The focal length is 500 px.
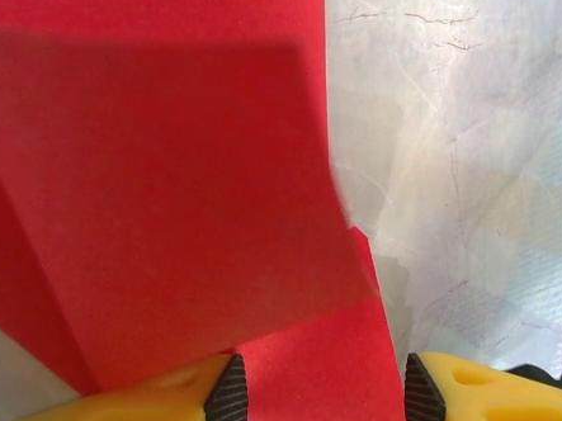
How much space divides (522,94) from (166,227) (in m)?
0.126

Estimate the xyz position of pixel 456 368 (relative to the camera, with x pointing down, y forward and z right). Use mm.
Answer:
(26, 80, 28)

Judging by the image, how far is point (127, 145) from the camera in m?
0.065

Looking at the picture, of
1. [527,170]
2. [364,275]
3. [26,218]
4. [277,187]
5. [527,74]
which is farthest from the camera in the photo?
[527,170]

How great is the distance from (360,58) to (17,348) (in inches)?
2.86

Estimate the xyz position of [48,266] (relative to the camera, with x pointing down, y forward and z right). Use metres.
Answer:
(0.007, 0.065, -0.029)

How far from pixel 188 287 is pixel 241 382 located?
25 mm

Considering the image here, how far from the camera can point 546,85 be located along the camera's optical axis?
0.528 ft

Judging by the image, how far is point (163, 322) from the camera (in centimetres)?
7.9

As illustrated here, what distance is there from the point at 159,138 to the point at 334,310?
0.056 meters

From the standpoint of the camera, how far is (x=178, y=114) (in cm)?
6.8

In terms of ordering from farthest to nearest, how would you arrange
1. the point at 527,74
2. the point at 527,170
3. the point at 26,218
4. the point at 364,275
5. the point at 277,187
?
the point at 527,170, the point at 527,74, the point at 364,275, the point at 277,187, the point at 26,218

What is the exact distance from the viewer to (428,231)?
0.135 m

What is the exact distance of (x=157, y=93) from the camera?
0.065 metres

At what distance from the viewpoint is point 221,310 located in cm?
8.5

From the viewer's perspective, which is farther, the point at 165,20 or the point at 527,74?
the point at 527,74

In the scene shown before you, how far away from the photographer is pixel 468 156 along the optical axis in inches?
5.40

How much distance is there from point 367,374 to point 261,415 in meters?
0.030

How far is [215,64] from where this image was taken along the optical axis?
69mm

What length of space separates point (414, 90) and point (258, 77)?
0.158ft

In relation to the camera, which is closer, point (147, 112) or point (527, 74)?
point (147, 112)

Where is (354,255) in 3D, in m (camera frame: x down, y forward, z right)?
(0.010, 0.106, 0.016)

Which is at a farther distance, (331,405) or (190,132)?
(331,405)
